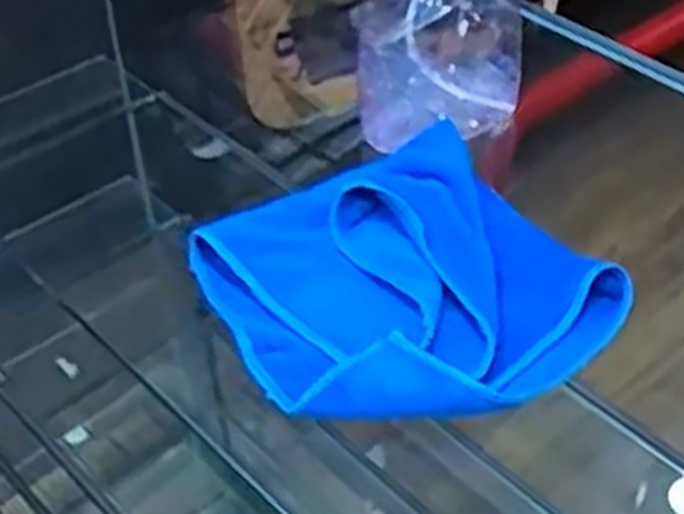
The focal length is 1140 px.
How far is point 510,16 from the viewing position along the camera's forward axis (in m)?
0.655

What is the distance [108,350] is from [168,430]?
31.5 centimetres

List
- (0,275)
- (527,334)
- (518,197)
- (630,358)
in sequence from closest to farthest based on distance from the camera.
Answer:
1. (527,334)
2. (0,275)
3. (630,358)
4. (518,197)

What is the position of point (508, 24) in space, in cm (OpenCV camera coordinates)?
(9.7, -13.6, 65.6)

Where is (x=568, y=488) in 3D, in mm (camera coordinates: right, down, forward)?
(397, 405, 2004)

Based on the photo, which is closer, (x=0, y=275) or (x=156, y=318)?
(x=0, y=275)

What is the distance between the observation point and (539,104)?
2.257 meters

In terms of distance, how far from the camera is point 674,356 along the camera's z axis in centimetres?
211.1

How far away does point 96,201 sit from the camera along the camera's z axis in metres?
1.449

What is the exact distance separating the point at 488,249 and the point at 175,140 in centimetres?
133.7

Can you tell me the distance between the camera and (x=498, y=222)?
594mm

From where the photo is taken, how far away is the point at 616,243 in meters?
2.305

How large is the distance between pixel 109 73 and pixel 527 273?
89.3cm

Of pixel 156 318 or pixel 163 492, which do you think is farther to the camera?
pixel 163 492

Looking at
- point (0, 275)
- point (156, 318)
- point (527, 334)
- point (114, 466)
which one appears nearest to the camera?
point (527, 334)

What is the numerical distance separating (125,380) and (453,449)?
57.3 centimetres

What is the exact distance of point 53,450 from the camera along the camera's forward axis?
154.2 cm

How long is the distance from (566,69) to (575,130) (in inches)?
6.23

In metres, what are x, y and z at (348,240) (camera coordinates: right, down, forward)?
(0.004, -0.008, 0.599)

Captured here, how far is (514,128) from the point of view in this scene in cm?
228.2

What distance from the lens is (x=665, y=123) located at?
7.765ft

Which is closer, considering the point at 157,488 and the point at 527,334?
the point at 527,334

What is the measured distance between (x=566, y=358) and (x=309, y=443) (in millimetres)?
1235
